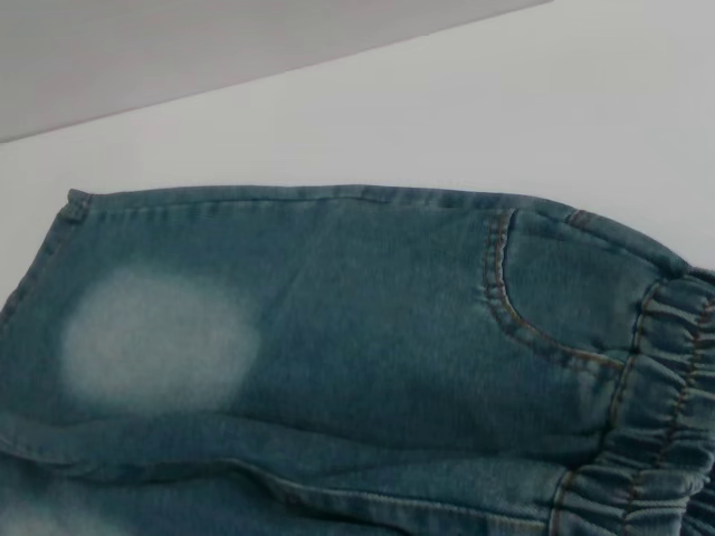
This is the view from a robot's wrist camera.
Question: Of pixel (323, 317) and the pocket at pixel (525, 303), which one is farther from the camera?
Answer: Pixel (323, 317)

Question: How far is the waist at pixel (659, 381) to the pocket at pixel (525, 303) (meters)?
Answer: 0.072 m

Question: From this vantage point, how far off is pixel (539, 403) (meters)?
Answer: 0.296 m

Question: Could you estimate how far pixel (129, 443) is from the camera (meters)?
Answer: 0.356 m

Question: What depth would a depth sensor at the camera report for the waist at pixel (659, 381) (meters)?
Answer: 0.273 m

